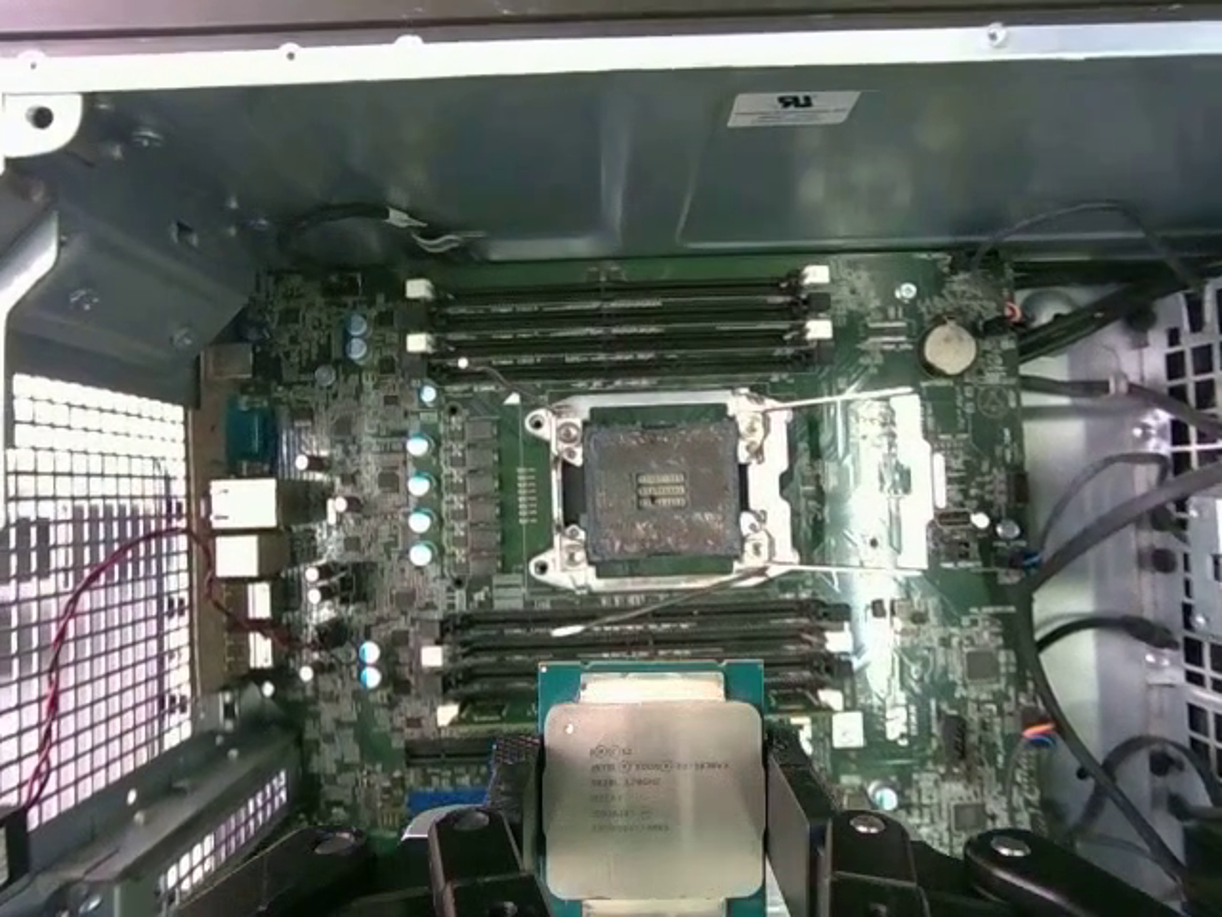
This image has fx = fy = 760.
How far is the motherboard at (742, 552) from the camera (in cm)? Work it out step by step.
Real span ~ 28.1 cm
Edge pixels: (293, 552), (1026, 552)
Span in pixels = 1026 - 293 = 733 px
Distance = focal length * real span / span in pixels = 760 * 28.1 / 733 = 29.1 cm
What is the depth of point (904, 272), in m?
0.297
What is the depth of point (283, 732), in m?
0.285
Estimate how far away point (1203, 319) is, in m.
0.283
